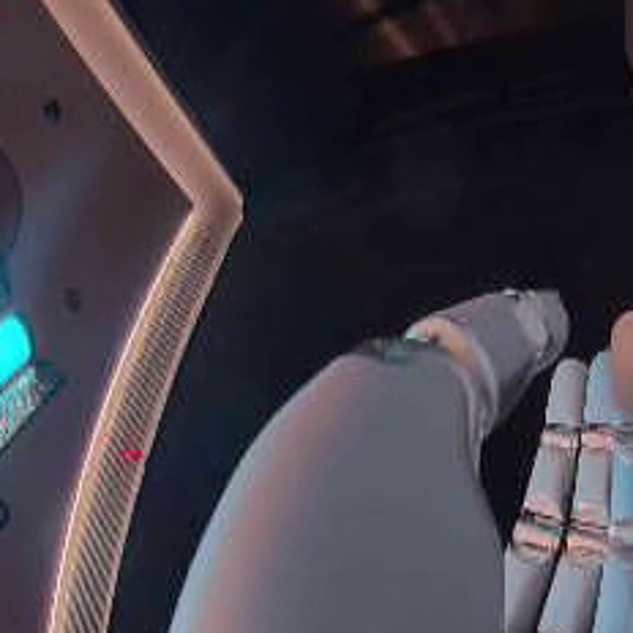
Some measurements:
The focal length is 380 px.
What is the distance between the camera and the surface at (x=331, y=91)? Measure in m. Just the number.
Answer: 1.534
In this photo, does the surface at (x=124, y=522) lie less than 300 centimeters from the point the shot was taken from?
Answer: Yes
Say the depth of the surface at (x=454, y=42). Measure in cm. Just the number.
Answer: 117.3
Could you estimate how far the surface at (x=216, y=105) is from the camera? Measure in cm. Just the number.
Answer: 189.0
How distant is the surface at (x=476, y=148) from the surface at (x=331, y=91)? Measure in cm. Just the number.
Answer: 71.2
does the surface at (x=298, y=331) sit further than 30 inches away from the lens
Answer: Yes
